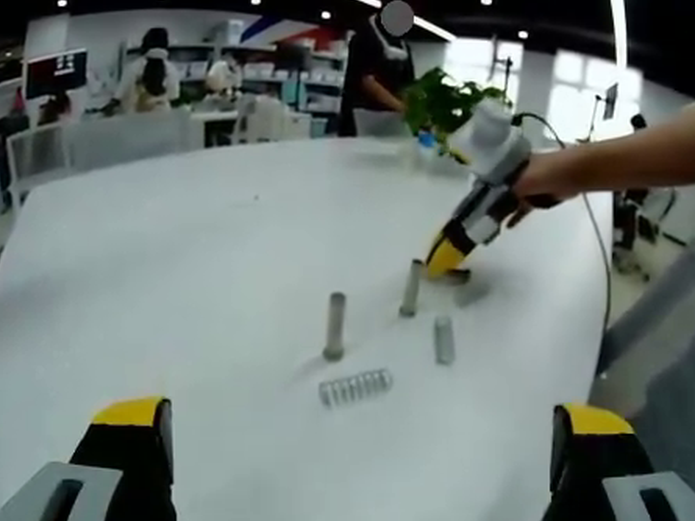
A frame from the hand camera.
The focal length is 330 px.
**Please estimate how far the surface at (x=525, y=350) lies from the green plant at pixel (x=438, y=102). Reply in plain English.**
Looks like 85.1 cm.

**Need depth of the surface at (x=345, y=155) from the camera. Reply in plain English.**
Close to 107.4 cm.

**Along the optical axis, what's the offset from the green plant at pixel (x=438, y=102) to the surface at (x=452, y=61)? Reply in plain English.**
About 373.0 cm.

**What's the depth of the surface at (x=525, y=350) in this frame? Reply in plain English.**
I'd estimate 27.7 cm.

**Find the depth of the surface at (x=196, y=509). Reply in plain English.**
13.3 cm.

